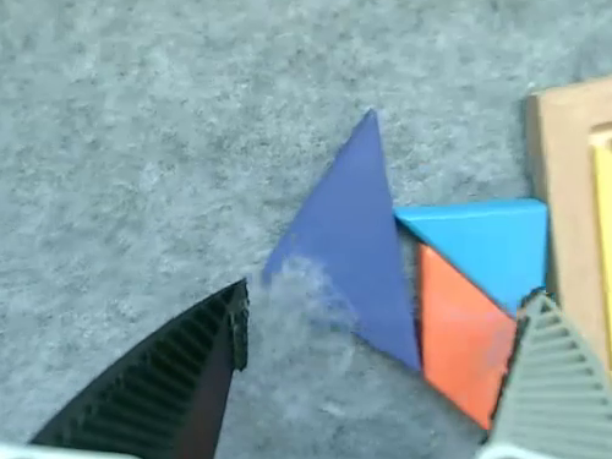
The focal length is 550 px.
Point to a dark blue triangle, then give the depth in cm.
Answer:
[351, 244], 13.5 cm

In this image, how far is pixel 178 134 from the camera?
13.6 centimetres

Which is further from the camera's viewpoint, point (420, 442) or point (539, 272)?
point (420, 442)

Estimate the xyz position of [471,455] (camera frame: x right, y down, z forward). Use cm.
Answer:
(4.5, 6.2, 15.7)

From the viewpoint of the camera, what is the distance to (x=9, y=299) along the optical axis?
147 millimetres

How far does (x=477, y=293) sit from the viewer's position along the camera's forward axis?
5.37 inches

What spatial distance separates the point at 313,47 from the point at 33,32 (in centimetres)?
6.8

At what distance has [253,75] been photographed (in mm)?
132

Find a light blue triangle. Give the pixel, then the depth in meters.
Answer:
[485,244], 0.133 meters

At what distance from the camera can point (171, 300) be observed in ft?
0.480

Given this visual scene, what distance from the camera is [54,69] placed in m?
0.132

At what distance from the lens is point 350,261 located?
136 mm

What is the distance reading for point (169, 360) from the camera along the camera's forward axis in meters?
0.103

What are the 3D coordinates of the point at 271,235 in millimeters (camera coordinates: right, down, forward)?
(-9, 2, 142)

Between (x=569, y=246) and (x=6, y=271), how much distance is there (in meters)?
0.142

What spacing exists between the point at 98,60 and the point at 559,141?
0.358 feet

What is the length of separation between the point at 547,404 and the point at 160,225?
96 mm

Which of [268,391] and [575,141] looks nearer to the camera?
[575,141]
